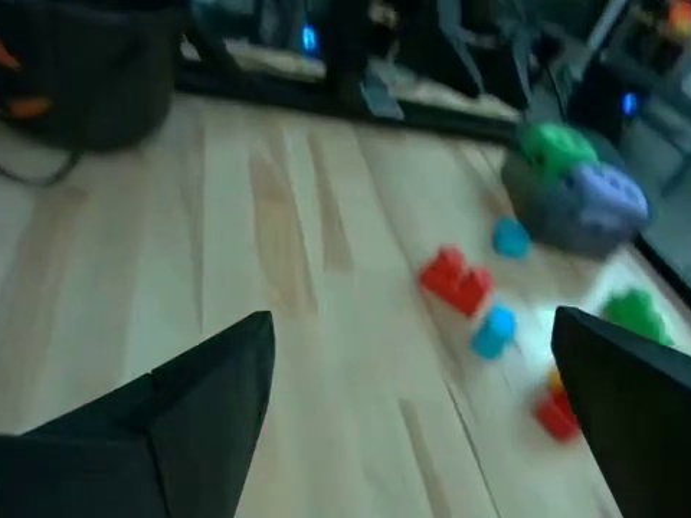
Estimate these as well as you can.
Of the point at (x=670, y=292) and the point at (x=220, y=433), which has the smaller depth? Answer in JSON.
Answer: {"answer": "point at (x=220, y=433)"}
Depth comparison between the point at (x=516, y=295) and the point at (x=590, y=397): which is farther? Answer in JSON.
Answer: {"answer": "point at (x=516, y=295)"}
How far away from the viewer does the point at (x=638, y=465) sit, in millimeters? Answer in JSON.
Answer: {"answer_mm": 75}
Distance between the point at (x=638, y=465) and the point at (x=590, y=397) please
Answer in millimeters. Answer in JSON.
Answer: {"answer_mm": 15}
